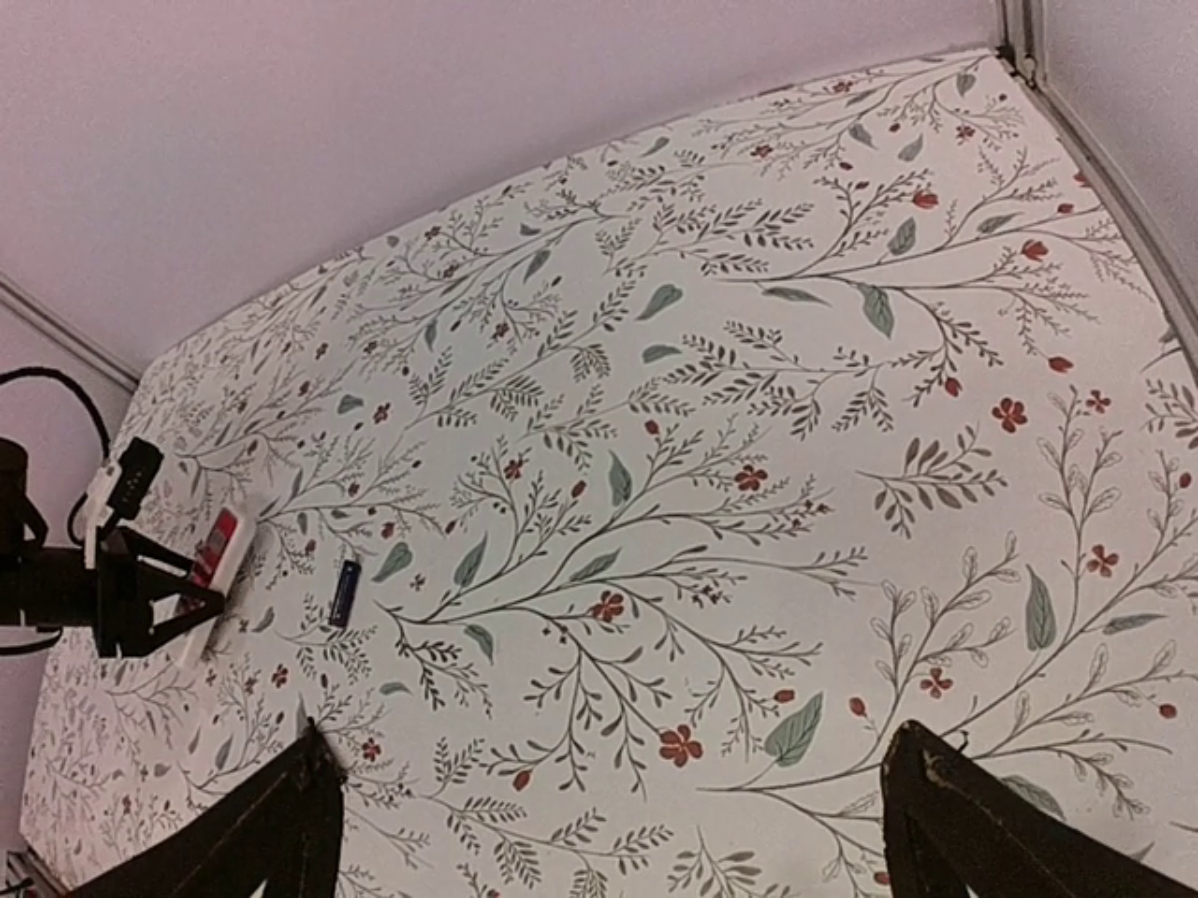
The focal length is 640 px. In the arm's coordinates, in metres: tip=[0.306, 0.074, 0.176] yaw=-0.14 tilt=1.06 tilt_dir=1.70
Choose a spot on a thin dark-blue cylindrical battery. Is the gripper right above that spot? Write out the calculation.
Thin dark-blue cylindrical battery: at (347, 588)
Going straight down, the gripper lands at: (794, 777)
Error right in the picture ≈ -0.256 m
Error up in the picture ≈ 0.118 m
Picture right, in the arm's axes = (cos(yaw), sin(yaw)) = (cos(-0.14), sin(-0.14)) = (0.990, -0.140)
Picture up, in the arm's axes = (-sin(yaw), cos(yaw)) = (0.140, 0.990)
Move = error right × picture right + error up × picture up = -0.256 × (0.990, -0.140) + 0.118 × (0.140, 0.990) = (-0.237, 0.153) m
Target = tip + move = (0.306, 0.074) + (-0.237, 0.153) = (0.069, 0.227) m
Length of the move = √((-0.237)² + 0.153²) = 0.282 m
Lined up (within 0.02 m)? 0.282 ≥ 0.02, so no
